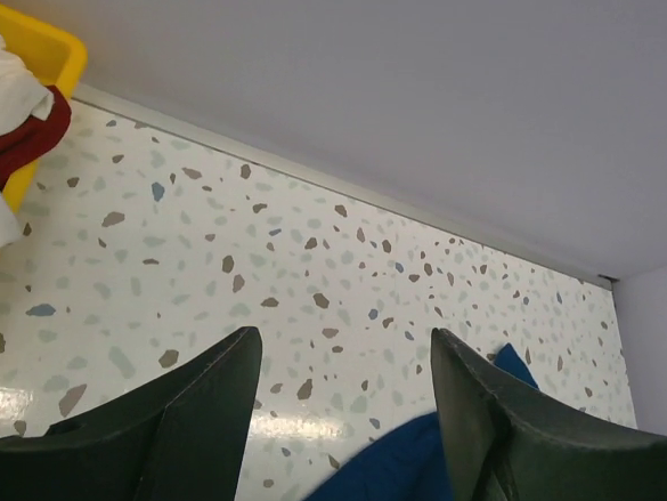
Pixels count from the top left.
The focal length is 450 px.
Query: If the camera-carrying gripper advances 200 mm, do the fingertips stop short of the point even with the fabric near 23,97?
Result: yes
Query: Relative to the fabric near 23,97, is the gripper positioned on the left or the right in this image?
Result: right
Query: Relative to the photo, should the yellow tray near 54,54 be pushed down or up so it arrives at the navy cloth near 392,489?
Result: down
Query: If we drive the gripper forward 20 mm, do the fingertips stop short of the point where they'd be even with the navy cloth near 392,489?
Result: yes
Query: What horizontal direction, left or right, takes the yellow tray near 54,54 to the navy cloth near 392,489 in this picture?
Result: right
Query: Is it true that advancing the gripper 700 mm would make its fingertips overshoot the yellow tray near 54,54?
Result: yes
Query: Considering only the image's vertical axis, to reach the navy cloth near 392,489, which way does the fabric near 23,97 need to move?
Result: down
